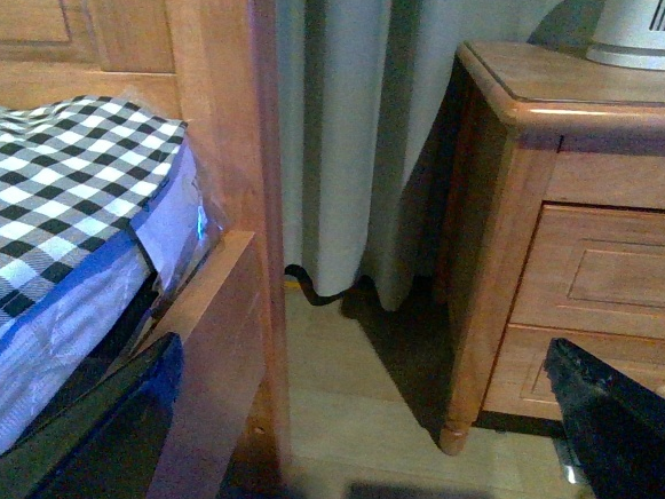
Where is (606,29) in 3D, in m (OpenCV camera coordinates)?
(0.316, -0.255, 0.536)

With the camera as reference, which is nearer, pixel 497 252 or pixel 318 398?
pixel 497 252

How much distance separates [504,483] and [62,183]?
630 millimetres

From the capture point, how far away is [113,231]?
0.724 feet

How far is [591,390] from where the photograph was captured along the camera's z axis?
3.41 inches

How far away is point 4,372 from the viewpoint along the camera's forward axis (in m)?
0.168

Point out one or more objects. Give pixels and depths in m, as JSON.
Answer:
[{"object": "nightstand", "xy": [516, 205], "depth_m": 0.422}, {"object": "checked cover", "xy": [48, 195], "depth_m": 0.225}]

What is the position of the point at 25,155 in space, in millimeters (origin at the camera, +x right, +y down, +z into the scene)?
(-175, -54, 255)

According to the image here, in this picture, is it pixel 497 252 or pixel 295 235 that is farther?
pixel 295 235

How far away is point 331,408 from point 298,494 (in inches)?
5.68

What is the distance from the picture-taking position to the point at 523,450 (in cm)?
64.8

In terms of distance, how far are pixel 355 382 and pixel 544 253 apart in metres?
0.409

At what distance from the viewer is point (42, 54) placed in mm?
324

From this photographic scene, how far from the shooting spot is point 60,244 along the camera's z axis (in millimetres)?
199

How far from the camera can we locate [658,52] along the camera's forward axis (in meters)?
0.499

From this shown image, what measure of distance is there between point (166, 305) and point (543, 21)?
0.670 m

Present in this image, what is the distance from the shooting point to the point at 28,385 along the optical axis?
0.175m

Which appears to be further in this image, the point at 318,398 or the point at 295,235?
the point at 295,235
